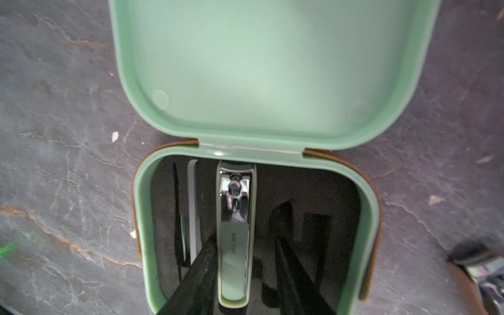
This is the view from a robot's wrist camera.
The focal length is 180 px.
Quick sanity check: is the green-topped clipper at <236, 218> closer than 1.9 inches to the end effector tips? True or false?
true

